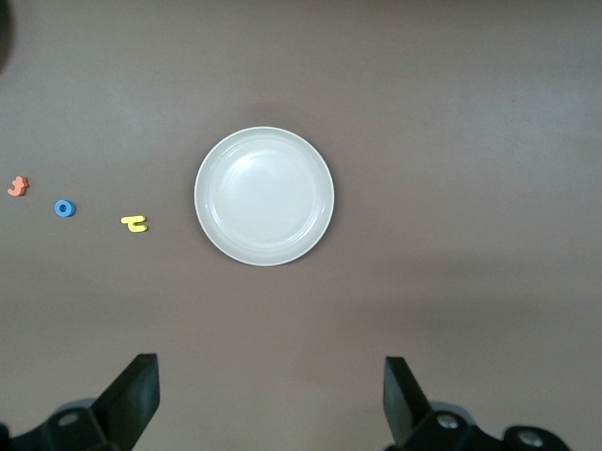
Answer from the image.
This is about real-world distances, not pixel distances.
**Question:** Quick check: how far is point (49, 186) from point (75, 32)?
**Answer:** 22.5cm

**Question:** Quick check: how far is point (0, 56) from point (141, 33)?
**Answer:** 20.3cm

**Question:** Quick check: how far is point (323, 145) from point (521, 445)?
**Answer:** 49.8cm

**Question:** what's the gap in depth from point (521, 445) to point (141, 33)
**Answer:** 44.2cm

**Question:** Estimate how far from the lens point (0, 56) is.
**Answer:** 53.8cm

